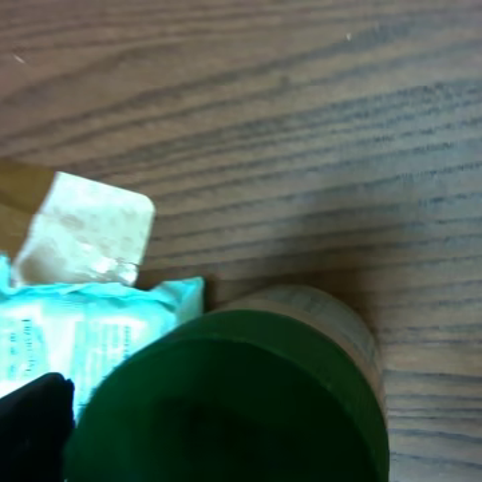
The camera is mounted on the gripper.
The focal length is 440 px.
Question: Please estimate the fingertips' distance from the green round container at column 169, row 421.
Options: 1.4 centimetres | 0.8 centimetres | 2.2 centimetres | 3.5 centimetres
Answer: 3.5 centimetres

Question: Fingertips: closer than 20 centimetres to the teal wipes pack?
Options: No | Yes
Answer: Yes

